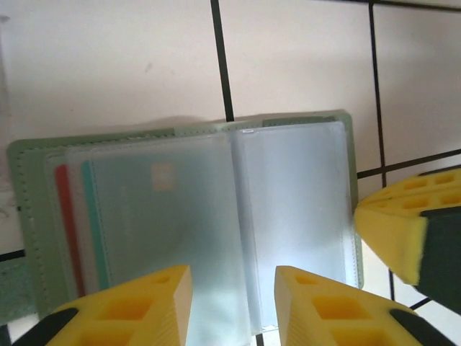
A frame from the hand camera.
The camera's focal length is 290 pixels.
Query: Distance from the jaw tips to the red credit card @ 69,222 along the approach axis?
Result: 18 millimeters
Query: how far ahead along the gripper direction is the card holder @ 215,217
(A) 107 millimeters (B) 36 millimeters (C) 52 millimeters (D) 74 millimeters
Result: (B)
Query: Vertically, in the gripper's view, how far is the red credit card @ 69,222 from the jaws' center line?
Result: up by 9 millimeters
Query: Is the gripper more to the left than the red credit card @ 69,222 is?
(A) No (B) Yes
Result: (A)
